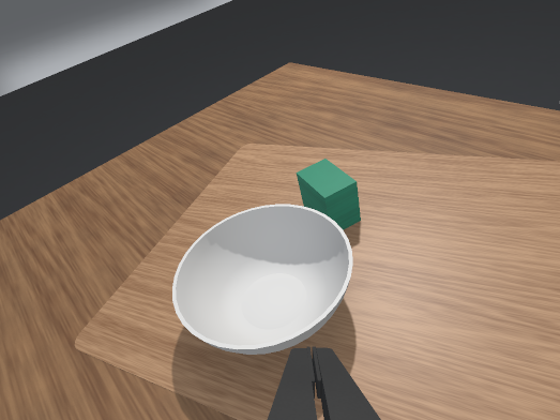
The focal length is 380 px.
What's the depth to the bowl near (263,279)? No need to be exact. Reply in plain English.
From the lens, the bowl near (263,279) is about 356 mm away.
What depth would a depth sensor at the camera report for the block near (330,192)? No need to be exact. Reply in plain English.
In camera coordinates, the block near (330,192) has a depth of 357 mm.
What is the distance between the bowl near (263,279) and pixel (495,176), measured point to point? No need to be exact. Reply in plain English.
Between the bowl near (263,279) and pixel (495,176), the distance is 267 mm.
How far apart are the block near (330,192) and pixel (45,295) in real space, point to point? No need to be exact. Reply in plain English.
The actual distance between the block near (330,192) and pixel (45,295) is close to 324 mm.
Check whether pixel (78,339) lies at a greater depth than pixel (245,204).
No.
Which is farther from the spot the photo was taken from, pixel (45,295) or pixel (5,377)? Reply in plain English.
Depth comparison of pixel (45,295) and pixel (5,377): the farther is pixel (45,295).
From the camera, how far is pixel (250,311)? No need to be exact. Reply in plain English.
Pixel (250,311) is at a depth of 332 mm.
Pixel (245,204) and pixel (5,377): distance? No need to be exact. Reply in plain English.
From pixel (245,204) to pixel (5,377) it is 281 mm.
